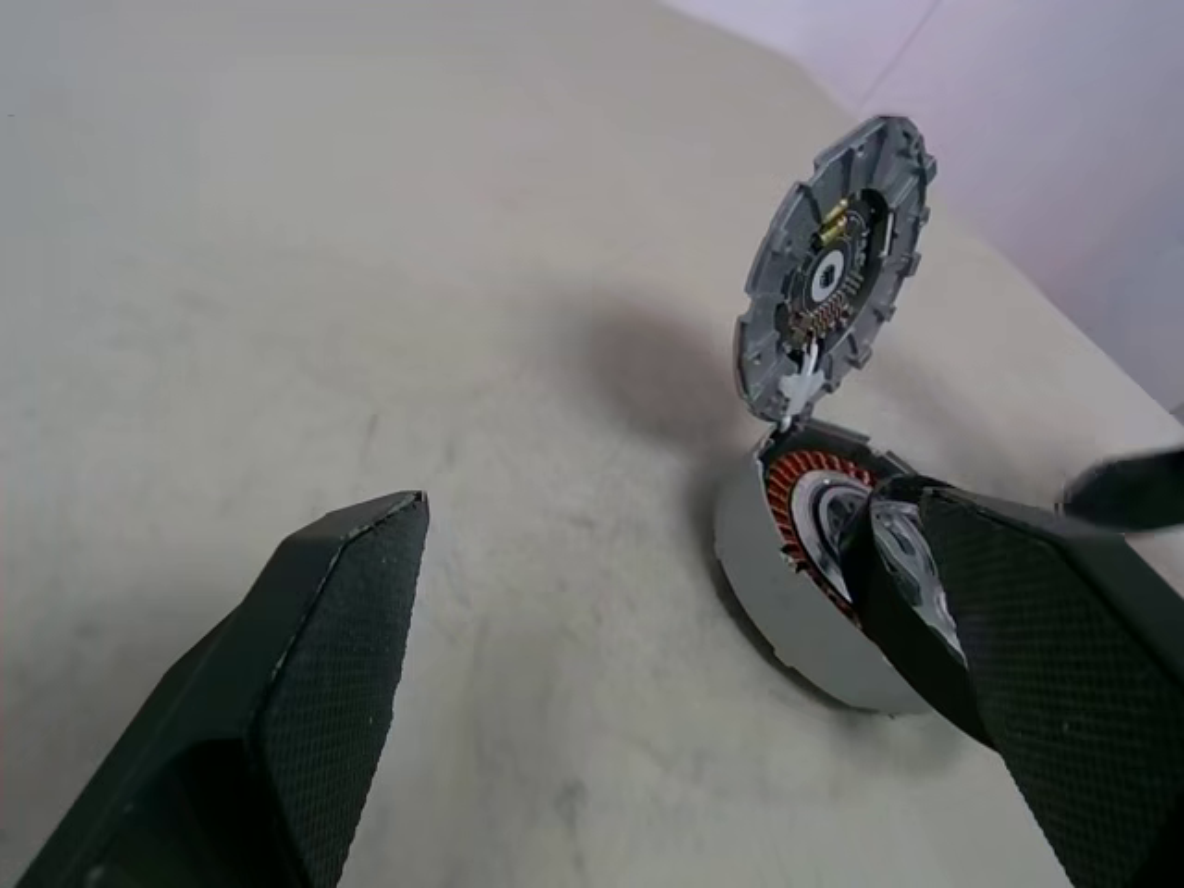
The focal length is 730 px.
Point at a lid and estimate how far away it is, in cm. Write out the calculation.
Location: (837, 258)
Edges: (755, 415), (908, 121)
Size in pixels = sqrt((908 - 755)^2 + (415 - 121)^2) = 331 px
Actual size: about 8.8 cm
Distance = focal length * actual size / size in pixels = 730 * 8.8 / 331 = 19.4 cm
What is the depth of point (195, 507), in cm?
14.9
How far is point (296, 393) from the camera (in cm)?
17.9
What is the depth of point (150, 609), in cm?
13.2
